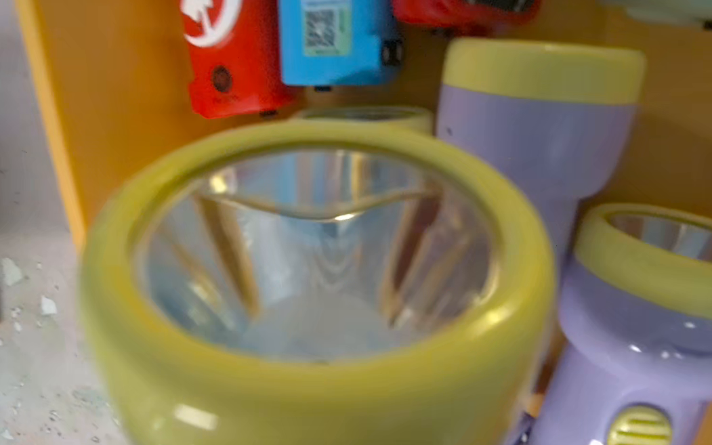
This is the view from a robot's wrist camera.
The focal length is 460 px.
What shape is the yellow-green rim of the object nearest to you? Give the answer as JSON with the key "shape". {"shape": "round"}
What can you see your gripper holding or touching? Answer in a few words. Nothing; no gripper in view
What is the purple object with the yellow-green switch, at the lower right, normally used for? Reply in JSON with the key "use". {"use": "giving light in the dark"}
How far away does the point at 165,114 sit from the point where this was shot? Answer in metres. Leave out the unit. 0.160
Determine whether the spot at 46,93 is positioned farther from the camera than the point at 58,253. no
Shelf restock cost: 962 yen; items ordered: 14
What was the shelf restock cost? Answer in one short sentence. The shelf restock cost was 962 yen.
